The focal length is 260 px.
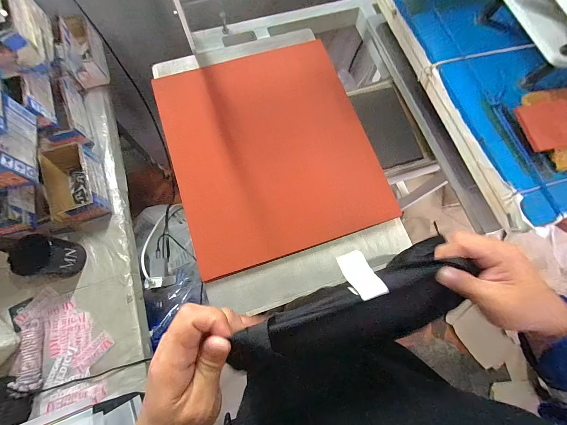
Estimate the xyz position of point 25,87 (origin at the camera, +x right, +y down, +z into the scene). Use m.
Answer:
(-0.535, -0.259, 0.541)

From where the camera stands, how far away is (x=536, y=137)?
407 mm

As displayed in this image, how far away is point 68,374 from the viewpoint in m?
0.54

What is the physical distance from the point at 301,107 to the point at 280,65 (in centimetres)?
12.6

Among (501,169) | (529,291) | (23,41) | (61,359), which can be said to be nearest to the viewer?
(529,291)

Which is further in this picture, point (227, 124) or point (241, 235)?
point (227, 124)

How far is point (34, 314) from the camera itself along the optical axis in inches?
22.14

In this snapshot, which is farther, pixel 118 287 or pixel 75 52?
pixel 75 52

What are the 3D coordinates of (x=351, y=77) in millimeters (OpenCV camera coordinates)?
(321, -636, 1232)

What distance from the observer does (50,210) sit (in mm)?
559

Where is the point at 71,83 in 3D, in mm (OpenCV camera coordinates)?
(-540, -329, 666)

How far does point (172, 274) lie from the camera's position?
30.41 inches

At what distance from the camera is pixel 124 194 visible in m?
0.68

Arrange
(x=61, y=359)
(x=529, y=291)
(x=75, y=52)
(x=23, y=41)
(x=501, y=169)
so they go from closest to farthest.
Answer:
(x=529, y=291)
(x=501, y=169)
(x=23, y=41)
(x=61, y=359)
(x=75, y=52)

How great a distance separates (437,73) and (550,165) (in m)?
0.23

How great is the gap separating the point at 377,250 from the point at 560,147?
32.6 cm

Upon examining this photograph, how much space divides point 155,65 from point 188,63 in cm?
7.4

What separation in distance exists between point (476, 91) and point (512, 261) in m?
0.34

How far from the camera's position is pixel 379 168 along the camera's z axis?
1.740 ft

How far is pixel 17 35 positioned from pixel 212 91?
35.0cm

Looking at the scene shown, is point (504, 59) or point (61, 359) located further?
point (61, 359)

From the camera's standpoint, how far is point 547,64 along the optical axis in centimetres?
40.7

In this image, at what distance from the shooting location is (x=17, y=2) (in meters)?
0.51
